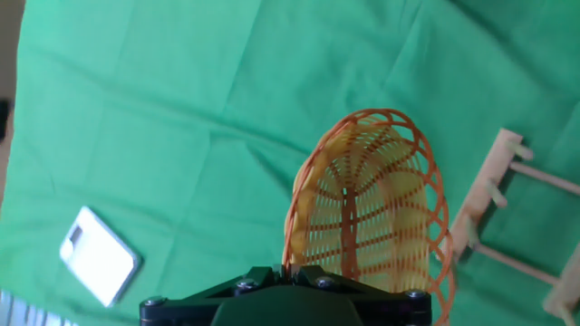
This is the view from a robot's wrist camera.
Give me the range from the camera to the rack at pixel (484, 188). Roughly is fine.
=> 43 centimetres.
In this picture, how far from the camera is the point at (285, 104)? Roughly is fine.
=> 51 centimetres.
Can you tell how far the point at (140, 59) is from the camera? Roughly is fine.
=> Depth: 57 centimetres.
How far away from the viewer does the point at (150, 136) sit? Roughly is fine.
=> 58 centimetres or so.
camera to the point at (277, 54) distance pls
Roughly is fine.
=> Estimated at 50 centimetres.
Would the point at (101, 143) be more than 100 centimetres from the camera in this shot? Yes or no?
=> No
